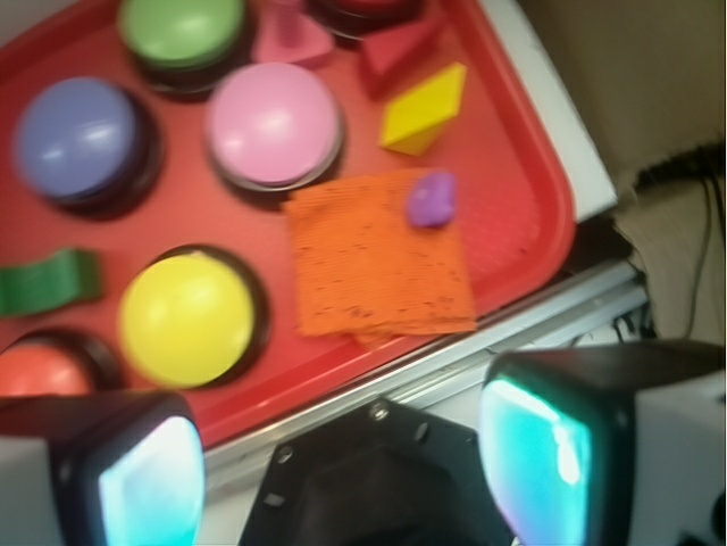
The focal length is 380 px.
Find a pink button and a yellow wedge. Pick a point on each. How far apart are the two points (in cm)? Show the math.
Pink button: at (274, 124), depth ≈ 20.5 cm
Yellow wedge: at (424, 107), depth ≈ 20.8 cm
Gap in the image plane ≈ 8.4 cm
Depth gap = 20.8 - 20.5 = 0.3 cm
Distance = √(gap in the image plane² + depth gap²) = √(8.4² + 0.3²) = 8.4 cm
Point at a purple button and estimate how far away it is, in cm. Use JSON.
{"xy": [73, 139], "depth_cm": 19.8}
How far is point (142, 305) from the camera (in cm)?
20.1
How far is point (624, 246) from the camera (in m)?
0.24
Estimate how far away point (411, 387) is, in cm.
22.9
